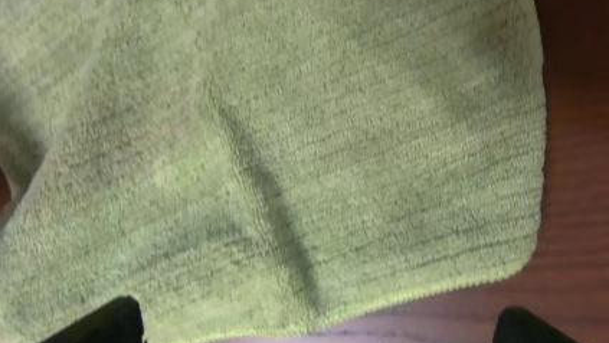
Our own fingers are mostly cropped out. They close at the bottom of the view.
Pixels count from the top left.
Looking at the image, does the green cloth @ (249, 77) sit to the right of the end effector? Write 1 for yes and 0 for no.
0
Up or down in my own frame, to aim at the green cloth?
Nudge it up.
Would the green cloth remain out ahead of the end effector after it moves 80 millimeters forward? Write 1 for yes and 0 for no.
1
